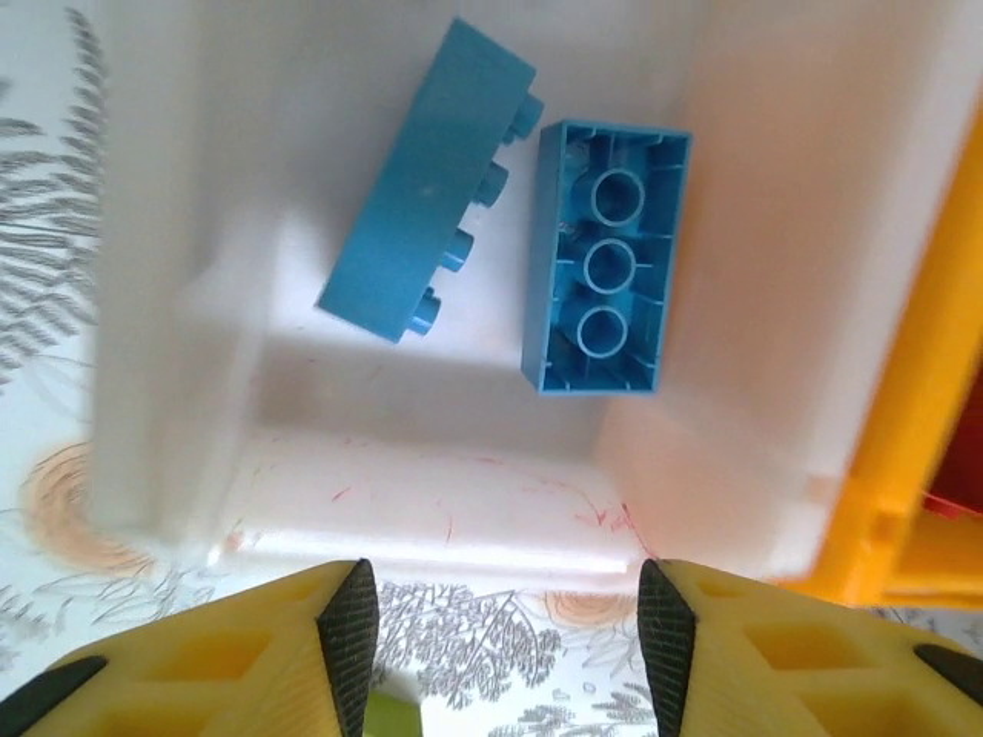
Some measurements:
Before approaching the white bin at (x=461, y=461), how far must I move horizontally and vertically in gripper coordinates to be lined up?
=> 0.012 m to the left / 0.026 m down
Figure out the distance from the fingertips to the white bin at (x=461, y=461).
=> about 0.078 m
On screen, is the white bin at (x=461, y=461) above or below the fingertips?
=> above
